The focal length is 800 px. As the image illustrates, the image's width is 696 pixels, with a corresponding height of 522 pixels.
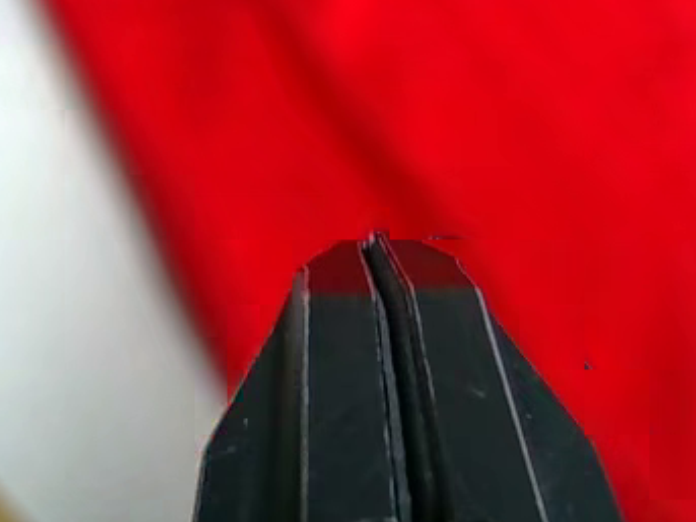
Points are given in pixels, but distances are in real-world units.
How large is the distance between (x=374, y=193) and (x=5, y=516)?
0.293ft

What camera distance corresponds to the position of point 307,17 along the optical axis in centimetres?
18.3

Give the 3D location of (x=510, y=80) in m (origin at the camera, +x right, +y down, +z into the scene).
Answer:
(0.041, -0.045, 0.198)

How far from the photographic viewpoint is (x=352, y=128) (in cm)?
17.2

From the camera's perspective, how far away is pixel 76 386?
0.451ft

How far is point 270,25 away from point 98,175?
0.055 m

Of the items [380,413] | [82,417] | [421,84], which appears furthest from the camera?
[421,84]

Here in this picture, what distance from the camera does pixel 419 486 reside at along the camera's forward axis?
62 millimetres

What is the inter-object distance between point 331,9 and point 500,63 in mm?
45

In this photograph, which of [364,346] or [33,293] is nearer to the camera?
[364,346]

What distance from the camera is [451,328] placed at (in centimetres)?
7.1

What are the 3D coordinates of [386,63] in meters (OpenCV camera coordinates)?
(0.009, -0.046, 0.183)

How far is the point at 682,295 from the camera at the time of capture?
17.9 centimetres

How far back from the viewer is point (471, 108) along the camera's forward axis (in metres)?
0.188

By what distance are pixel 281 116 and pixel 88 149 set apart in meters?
0.041

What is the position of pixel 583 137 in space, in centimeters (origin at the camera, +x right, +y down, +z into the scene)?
(5.8, -3.1, 19.5)

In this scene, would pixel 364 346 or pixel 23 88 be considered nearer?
pixel 364 346

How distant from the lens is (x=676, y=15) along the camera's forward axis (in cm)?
23.3

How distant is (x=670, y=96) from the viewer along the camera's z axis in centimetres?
21.3

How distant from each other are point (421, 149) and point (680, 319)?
67 mm

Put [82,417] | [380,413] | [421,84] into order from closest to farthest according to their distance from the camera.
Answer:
[380,413], [82,417], [421,84]

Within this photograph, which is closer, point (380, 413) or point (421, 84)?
point (380, 413)
